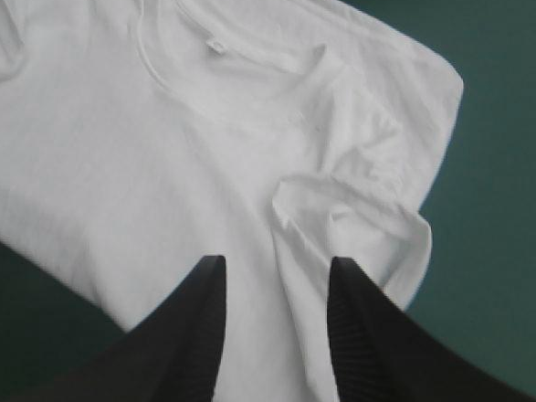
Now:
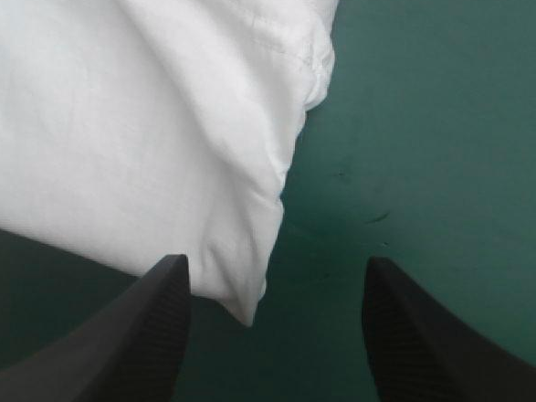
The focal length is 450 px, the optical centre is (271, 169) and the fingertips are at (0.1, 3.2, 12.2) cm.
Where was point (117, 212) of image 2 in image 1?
[236, 379]
